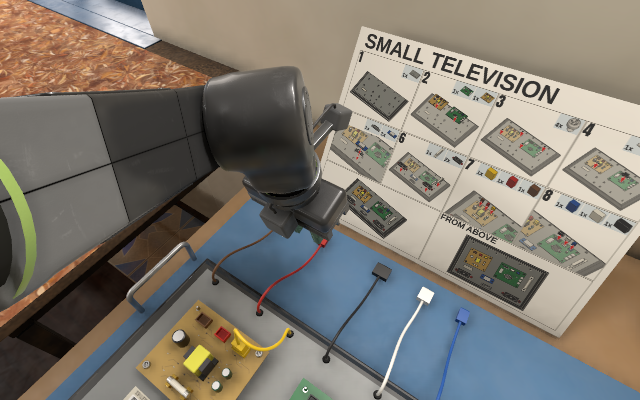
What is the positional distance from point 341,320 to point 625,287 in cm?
44.0

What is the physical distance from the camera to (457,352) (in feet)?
1.493

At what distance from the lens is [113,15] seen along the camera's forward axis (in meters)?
0.986

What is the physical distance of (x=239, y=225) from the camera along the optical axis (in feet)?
1.916

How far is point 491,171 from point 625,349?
11.98 inches

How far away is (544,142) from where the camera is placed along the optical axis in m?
0.427

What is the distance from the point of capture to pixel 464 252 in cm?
50.7

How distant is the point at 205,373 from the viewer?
39.0 centimetres

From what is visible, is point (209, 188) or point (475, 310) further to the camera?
point (209, 188)

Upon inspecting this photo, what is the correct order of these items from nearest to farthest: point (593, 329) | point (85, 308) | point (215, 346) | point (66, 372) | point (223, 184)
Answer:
point (215, 346), point (66, 372), point (593, 329), point (85, 308), point (223, 184)

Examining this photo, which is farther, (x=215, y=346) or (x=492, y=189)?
(x=492, y=189)

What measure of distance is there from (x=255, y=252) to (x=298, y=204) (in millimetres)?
234

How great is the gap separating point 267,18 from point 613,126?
0.575 meters

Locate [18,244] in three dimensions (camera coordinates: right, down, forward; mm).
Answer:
(-95, 14, 108)

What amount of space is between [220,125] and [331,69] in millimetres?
464

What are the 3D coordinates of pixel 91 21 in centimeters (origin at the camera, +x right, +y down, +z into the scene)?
(-63.7, -49.7, 96.2)

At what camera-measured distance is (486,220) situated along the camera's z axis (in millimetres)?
481

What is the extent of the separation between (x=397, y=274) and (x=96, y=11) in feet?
3.675

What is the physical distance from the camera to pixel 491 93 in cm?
44.2

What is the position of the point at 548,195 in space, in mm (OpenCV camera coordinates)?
(291, -6, 439)

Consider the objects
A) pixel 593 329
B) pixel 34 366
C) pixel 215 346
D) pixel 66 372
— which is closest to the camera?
pixel 215 346

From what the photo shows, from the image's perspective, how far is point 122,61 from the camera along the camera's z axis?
2.722 feet

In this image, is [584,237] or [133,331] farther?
[133,331]
